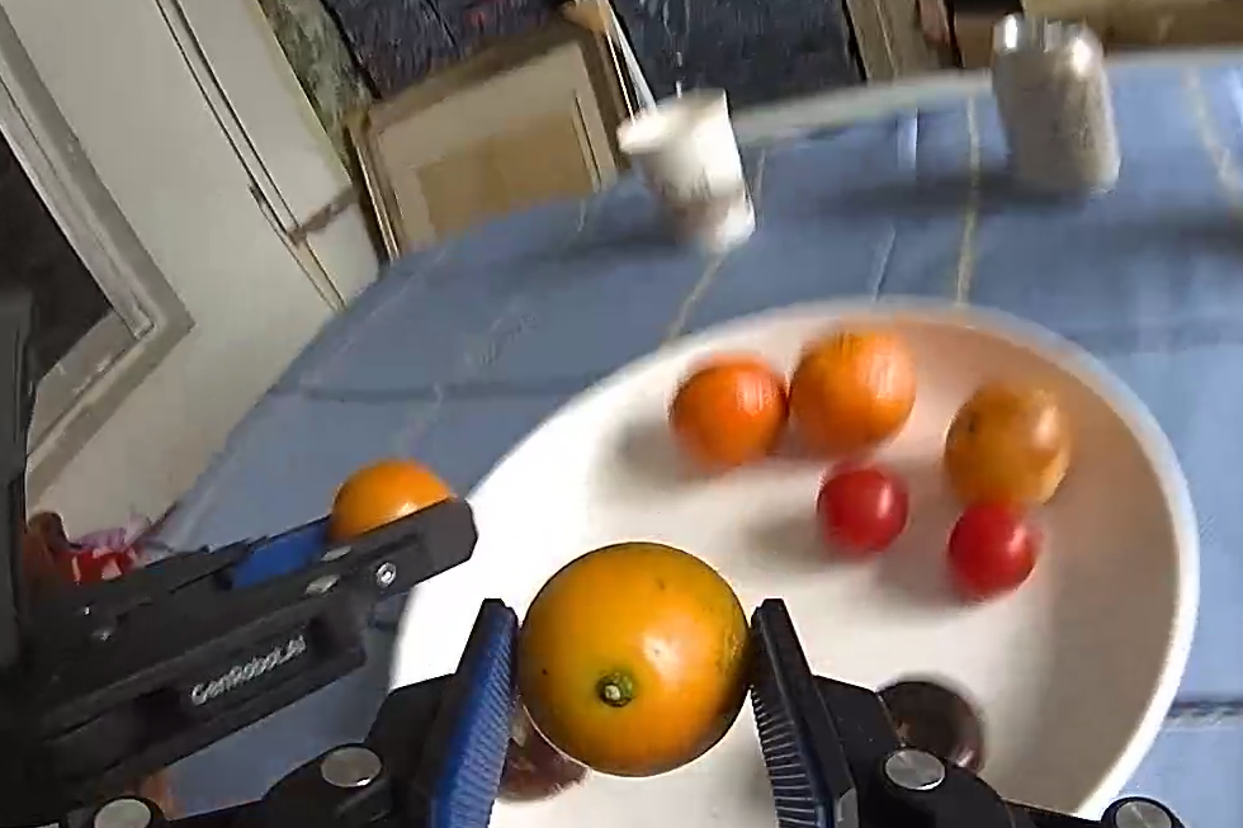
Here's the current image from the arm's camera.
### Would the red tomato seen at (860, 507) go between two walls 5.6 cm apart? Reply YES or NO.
YES

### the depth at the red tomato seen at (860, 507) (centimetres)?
The camera is 23.4 cm from the red tomato seen at (860, 507).

